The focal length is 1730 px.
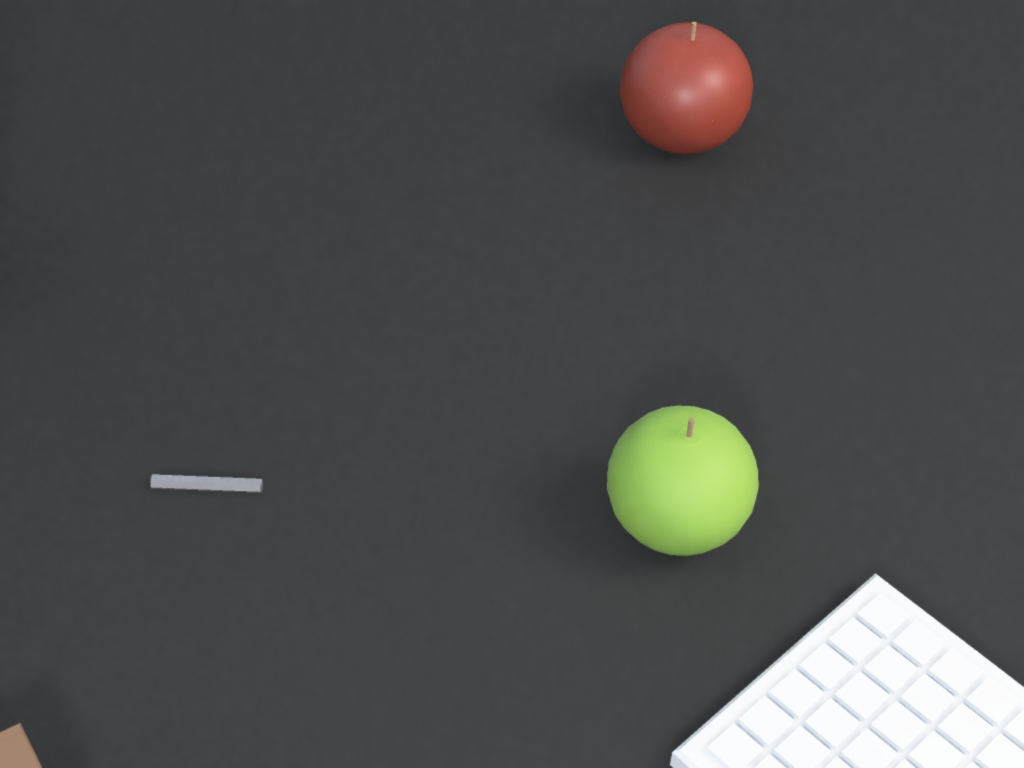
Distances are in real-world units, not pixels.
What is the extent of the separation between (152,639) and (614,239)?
0.328 meters

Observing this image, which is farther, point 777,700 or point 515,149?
point 515,149

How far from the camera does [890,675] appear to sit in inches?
28.09

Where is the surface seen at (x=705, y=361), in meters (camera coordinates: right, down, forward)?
(0.096, -0.011, 0.853)

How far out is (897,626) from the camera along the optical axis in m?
0.730

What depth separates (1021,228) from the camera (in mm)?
923

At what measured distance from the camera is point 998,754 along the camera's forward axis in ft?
2.263

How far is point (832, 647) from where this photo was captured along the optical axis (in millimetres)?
725

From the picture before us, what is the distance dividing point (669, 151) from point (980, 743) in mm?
382

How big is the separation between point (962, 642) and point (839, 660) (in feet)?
0.182

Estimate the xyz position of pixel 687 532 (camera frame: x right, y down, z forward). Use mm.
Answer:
(75, 63, 737)

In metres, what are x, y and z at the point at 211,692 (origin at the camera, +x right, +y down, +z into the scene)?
(-0.125, 0.129, 0.720)

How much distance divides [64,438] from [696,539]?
11.83 inches

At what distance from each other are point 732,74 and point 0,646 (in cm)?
47.0

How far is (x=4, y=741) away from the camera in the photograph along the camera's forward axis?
65.7 cm

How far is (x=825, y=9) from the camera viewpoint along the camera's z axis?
3.448 ft

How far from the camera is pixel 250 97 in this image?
982 millimetres

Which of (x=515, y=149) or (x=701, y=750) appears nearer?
(x=701, y=750)

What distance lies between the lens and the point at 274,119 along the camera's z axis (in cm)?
96.9

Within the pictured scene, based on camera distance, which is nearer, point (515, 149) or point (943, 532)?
point (943, 532)

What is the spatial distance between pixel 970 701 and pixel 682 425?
16.4 centimetres

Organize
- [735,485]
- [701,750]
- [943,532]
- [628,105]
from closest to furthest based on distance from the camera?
[701,750], [735,485], [943,532], [628,105]

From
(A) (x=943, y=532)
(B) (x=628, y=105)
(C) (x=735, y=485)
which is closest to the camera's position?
(C) (x=735, y=485)
